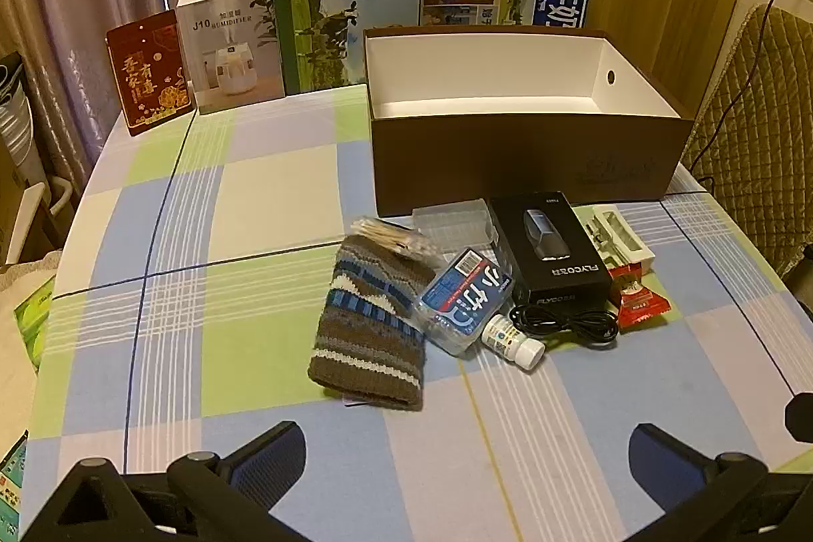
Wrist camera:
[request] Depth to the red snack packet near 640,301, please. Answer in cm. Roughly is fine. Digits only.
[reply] 43
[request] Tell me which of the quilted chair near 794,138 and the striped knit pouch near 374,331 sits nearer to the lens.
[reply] striped knit pouch
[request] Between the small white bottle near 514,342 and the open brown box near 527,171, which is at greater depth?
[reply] open brown box
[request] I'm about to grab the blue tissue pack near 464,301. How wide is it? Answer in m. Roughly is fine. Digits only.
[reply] 0.06
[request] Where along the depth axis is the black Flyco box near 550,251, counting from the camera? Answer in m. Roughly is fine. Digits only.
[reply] 0.43
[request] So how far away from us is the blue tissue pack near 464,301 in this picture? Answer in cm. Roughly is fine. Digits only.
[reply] 40
